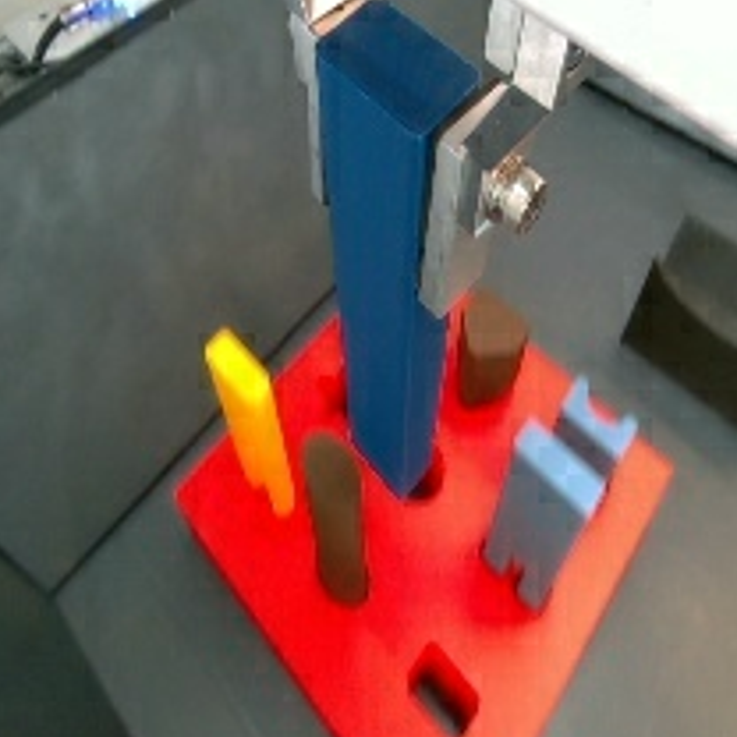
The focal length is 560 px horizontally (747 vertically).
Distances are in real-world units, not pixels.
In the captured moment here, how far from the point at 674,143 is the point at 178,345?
1.706ft

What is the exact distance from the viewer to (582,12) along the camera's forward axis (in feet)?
0.230

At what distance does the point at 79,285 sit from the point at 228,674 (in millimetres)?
222

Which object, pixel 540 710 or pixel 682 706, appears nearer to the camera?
pixel 540 710

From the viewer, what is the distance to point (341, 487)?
0.249m

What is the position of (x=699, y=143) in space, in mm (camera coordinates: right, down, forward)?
(344, -175, 570)

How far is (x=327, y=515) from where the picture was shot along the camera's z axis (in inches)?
9.94

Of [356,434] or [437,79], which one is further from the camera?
[356,434]

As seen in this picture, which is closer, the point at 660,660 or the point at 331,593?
the point at 331,593

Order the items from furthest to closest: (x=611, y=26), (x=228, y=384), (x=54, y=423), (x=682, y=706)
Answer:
(x=54, y=423)
(x=682, y=706)
(x=228, y=384)
(x=611, y=26)

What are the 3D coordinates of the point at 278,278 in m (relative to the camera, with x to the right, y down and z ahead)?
(-0.076, -0.057, 0.462)

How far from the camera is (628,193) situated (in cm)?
54.7

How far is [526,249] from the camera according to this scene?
0.516 m

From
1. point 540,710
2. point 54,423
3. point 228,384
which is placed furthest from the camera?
point 54,423

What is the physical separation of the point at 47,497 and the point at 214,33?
0.285m

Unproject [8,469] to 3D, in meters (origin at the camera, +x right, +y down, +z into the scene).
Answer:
(-0.236, 0.050, 0.359)

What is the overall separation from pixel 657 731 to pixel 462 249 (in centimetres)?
32.0

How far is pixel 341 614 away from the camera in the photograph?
0.325 metres

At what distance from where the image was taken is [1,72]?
0.661 meters

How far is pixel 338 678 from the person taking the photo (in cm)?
31.0

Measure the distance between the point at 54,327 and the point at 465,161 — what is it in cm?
35.0

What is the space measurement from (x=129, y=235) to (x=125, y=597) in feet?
0.625

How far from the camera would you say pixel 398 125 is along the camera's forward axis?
116mm
